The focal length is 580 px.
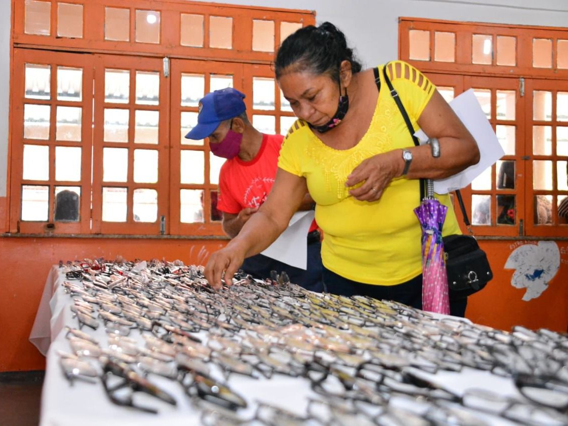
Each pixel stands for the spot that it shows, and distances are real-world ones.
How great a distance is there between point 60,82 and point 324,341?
165 inches

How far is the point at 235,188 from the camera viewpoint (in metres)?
3.00

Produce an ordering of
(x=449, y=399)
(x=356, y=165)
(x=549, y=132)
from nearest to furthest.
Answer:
(x=449, y=399)
(x=356, y=165)
(x=549, y=132)

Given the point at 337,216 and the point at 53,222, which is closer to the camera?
the point at 337,216

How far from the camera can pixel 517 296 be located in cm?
517

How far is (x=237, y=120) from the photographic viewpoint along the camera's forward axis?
2.96 meters

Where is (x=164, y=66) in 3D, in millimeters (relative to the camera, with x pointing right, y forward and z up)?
(-986, 4733, 1203)

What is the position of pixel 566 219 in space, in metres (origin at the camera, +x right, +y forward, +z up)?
(2.57, 5.25, -0.06)

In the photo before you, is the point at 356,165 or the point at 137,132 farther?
the point at 137,132

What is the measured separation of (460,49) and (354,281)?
3.84 meters

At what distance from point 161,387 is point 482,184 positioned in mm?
4861

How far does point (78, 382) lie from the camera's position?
0.83 meters

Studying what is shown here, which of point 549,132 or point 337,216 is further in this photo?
point 549,132

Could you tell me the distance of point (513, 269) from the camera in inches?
202

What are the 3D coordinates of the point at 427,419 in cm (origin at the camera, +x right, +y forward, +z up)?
(18, 71, -26)

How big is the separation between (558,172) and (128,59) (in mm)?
3941

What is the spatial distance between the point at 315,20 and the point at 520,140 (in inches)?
84.4

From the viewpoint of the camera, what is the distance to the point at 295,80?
6.08 ft

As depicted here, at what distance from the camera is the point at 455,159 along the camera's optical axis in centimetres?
184

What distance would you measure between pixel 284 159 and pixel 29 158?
3175 mm

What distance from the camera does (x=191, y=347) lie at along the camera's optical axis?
1.04 meters

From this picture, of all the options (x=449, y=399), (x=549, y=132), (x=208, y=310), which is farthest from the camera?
(x=549, y=132)

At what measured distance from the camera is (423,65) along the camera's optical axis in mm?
5105
